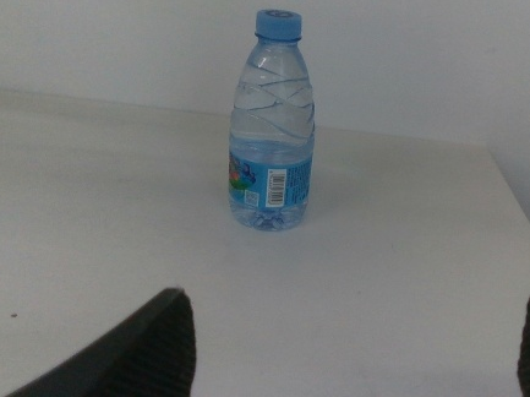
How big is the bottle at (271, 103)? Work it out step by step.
True size ≈ 17.1 cm
Opposite edges: (271, 10), (271, 229)
Size in pixels = 229 - 10 = 219 px
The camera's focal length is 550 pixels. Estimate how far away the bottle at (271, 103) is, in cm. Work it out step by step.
Distance = focal length · true size / size in pixels = 550 · 17.1 / 219 = 42.9 cm
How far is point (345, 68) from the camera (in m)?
0.620
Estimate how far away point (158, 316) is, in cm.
10.0
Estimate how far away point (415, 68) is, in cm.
62.0
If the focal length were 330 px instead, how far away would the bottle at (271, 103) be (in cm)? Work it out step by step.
Distance = focal length · true size / size in pixels = 330 · 17.1 / 219 = 25.8 cm
